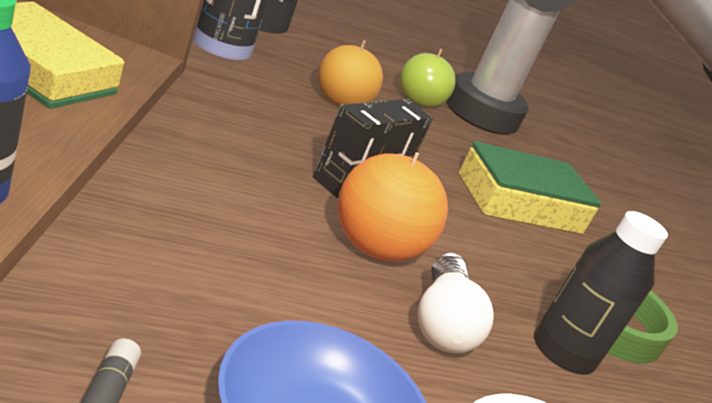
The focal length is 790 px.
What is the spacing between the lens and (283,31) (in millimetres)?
935

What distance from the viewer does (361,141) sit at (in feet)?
2.051

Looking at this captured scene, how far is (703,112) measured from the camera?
1.360m

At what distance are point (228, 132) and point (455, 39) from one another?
0.597 meters

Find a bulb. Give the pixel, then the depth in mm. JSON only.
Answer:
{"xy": [454, 307], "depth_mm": 502}

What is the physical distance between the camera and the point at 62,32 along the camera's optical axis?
2.017 ft

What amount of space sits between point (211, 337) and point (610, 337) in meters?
0.276

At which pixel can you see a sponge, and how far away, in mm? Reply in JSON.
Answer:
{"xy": [528, 188], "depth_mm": 716}

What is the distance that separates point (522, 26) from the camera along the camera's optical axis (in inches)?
34.00

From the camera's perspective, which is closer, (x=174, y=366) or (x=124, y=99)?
(x=174, y=366)

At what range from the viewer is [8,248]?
43.6 centimetres

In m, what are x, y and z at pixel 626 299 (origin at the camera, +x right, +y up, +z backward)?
(0.181, -0.065, -0.531)

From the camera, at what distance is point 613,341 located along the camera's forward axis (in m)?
0.555

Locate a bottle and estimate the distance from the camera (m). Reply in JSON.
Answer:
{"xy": [600, 295], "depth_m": 0.533}

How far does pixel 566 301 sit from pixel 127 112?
0.356m

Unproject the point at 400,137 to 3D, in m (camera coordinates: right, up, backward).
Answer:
(0.038, 0.054, -0.664)

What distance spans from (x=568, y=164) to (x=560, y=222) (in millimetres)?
79

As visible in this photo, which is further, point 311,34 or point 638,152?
point 638,152

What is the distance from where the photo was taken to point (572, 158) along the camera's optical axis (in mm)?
935

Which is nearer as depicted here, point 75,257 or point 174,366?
point 174,366
